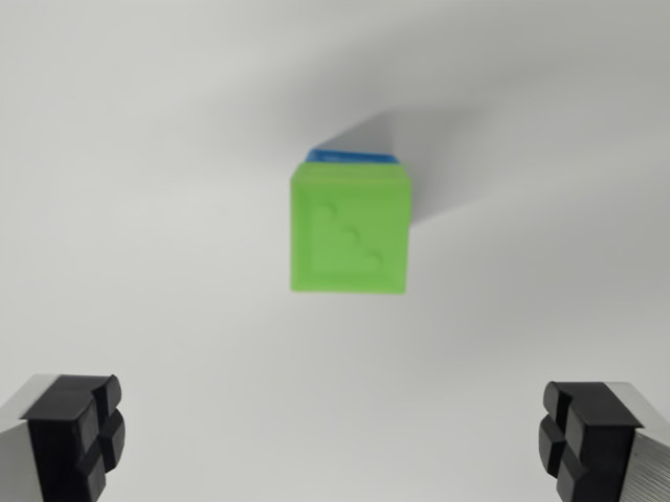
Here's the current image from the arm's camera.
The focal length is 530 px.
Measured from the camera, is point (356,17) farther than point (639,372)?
No
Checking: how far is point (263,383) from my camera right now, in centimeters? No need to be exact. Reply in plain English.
The z-distance from the camera to point (263,383) is 38 centimeters.
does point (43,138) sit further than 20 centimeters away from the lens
Yes
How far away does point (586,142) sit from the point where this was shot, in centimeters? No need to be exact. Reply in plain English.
Seen from the camera, point (586,142) lies at a depth of 33 centimeters.
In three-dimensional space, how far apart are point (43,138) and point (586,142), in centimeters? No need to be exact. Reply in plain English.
Measured point to point, point (43,138) and point (586,142) are 34 centimeters apart.
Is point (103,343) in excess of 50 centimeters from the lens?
No
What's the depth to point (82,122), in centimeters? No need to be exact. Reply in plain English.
Measured from the camera, point (82,122) is 33 centimeters away.
